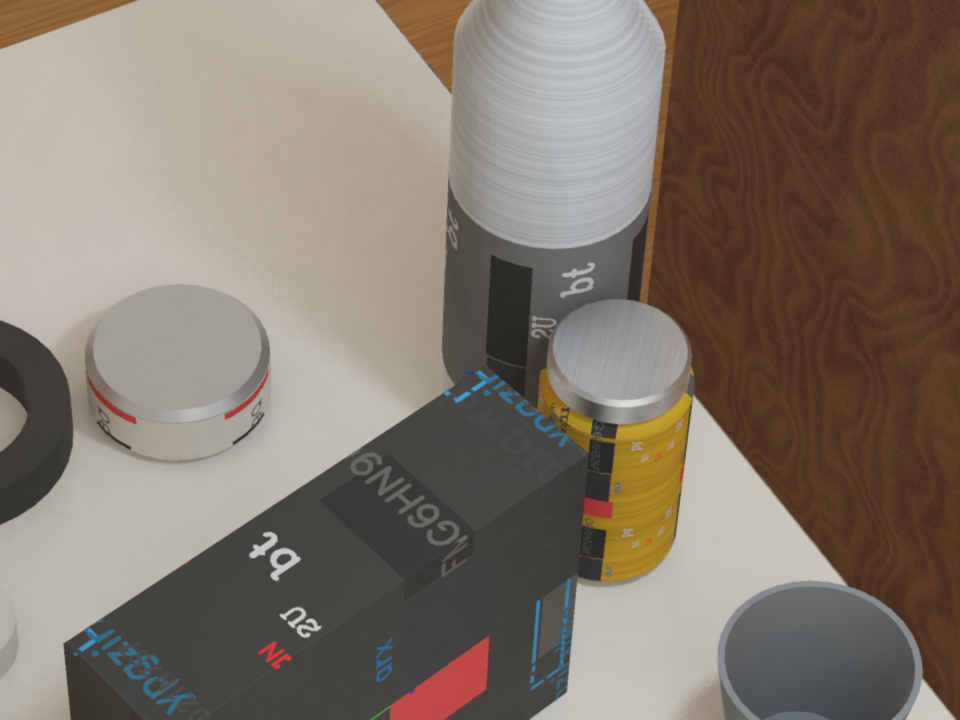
Q: how far apart the jar at (x=624, y=426) and the can at (x=178, y=372)
(in m) Round it. Return JSON.
A: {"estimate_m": 0.2}
Q: How far is the spot at (x=151, y=380) located from the spot at (x=48, y=581), in m? Round it. Return JSON.
A: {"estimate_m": 0.1}
Q: depth from camera for the can at (x=178, y=372)
(in m) Round it. Return JSON.
A: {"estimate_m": 1.5}
Q: how far away is the jar at (x=624, y=426) from the camera in this shot
(in m) Round it. Return JSON.
A: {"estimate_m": 1.4}
